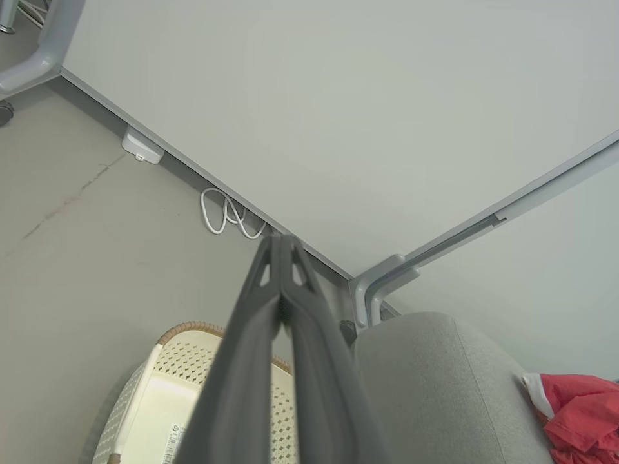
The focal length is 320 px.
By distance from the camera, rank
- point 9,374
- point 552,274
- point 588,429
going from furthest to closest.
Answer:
point 552,274
point 588,429
point 9,374

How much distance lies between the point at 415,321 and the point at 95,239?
65.2 cm

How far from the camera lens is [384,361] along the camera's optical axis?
656 mm

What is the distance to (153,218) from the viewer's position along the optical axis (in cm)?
67.2

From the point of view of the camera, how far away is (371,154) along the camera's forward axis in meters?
0.729

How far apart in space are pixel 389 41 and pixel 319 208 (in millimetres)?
406

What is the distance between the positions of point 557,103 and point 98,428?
3.232 feet

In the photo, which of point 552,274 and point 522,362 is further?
point 522,362

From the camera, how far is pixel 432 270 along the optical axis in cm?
98.1

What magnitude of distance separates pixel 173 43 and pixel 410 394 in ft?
2.601

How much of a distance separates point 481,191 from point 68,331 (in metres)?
0.888

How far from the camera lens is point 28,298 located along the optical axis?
0.428 metres

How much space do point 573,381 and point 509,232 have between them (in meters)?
0.412

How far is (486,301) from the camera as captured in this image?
1.050 m

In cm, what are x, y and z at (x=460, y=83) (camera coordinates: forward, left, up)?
(62.4, -29.8, 29.4)

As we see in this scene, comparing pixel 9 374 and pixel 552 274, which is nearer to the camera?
pixel 9 374

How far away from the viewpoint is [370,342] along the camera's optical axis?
0.717 m

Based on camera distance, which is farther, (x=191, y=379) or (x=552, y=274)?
(x=552, y=274)

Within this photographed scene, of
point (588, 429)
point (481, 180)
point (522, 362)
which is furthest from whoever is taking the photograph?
point (522, 362)

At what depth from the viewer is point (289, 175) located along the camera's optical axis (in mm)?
769

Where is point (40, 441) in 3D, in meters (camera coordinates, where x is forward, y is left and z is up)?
(0.363, 0.335, -0.264)

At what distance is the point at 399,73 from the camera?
2.012ft

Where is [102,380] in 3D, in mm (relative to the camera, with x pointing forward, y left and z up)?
(448, 306, -222)
